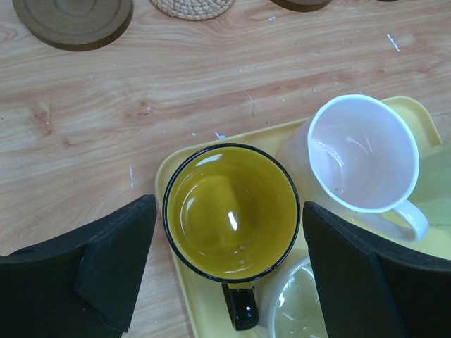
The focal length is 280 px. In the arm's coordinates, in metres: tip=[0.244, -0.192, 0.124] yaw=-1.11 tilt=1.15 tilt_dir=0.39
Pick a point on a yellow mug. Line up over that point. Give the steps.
Yellow mug: pixel (232, 210)
Where the gripper would land: (211, 222)
Gap right in the image ~ 0.019 m
Gap up in the image ~ 0.011 m
Image right, in the arm's axes = (cos(yaw), sin(yaw)) = (cos(-1.11), sin(-1.11)) = (0.445, -0.896)
Image up, in the arm's axes = (-sin(yaw), cos(yaw)) = (0.896, 0.445)
Move = gap right * image right + gap up * image up = 0.019 * (0.445, -0.896) + 0.011 * (0.896, 0.445) = (0.018, -0.012) m
New position = tip + move = (0.244, -0.192) + (0.018, -0.012) = (0.262, -0.204) m
Distance to move = sqrt(0.018**2 + (-0.012)**2) = 0.022 m
Lined up before moving (within 0.02 m)? 0.022 >= 0.02, so no
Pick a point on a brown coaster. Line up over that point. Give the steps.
Brown coaster: pixel (69, 24)
Where the gripper would land: (211, 222)
Gap right in the image ~ -0.147 m
Gap up in the image ~ 0.185 m
Image right, in the arm's axes = (cos(yaw), sin(yaw)) = (cos(-1.11), sin(-1.11)) = (0.445, -0.896)
Image up, in the arm's axes = (-sin(yaw), cos(yaw)) = (0.896, 0.445)
Move = gap right * image right + gap up * image up = -0.147 * (0.445, -0.896) + 0.185 * (0.896, 0.445) = (0.100, 0.214) m
New position = tip + move = (0.244, -0.192) + (0.100, 0.214) = (0.344, 0.022) m
Distance to move = sqrt(0.100**2 + 0.214**2) = 0.236 m
Lined up before moving (within 0.02 m)? 0.236 >= 0.02, so no
